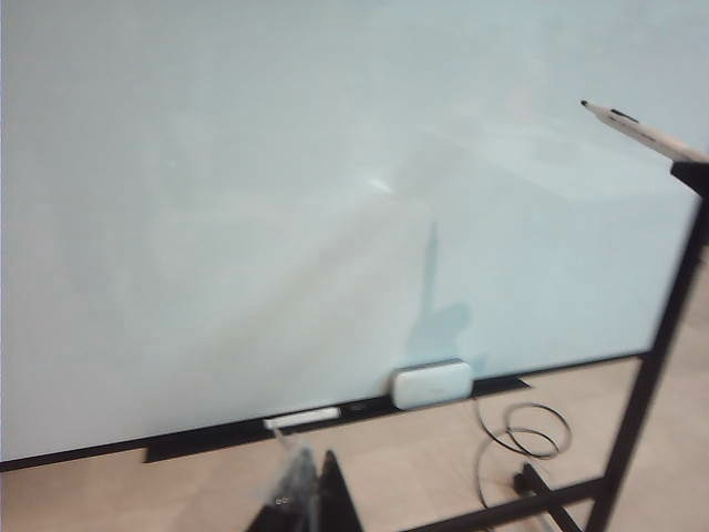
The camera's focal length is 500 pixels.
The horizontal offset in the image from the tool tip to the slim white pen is 266 millimeters right.
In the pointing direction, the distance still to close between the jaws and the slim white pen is 359 millimeters.
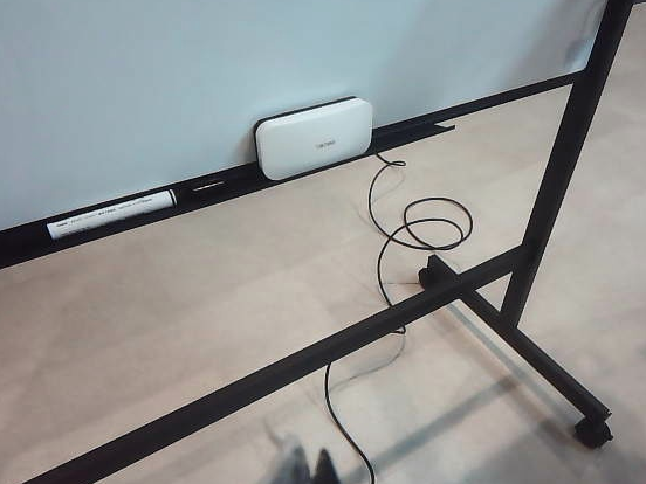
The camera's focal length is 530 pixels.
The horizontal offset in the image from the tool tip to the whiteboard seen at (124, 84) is 187 millimeters left.
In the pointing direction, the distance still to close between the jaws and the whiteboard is 383 millimeters.
